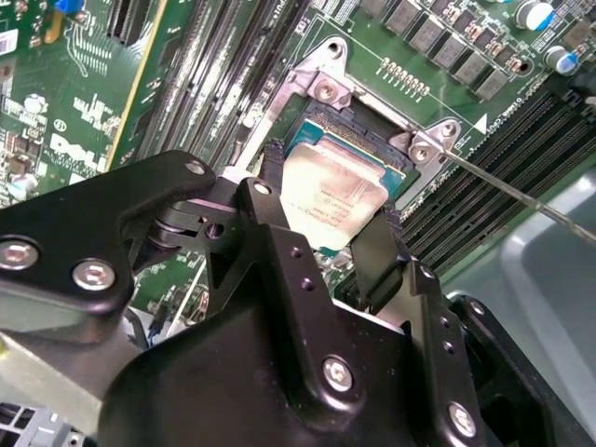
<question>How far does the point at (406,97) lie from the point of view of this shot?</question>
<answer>0.142 m</answer>
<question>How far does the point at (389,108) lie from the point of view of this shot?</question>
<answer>0.141 m</answer>
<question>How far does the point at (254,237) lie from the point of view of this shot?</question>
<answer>0.092 m</answer>
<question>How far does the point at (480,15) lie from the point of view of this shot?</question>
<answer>0.124 m</answer>
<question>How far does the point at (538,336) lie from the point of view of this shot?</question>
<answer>0.146 m</answer>
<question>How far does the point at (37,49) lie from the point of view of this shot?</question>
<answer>0.139 m</answer>
